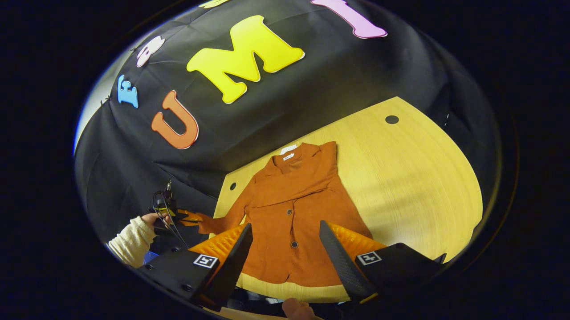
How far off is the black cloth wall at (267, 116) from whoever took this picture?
547 millimetres

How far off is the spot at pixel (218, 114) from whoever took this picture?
518 millimetres

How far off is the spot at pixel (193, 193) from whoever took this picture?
891 millimetres

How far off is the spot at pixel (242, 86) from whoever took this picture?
432 millimetres

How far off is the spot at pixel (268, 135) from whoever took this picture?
646 millimetres

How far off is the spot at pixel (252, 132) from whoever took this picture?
613 millimetres

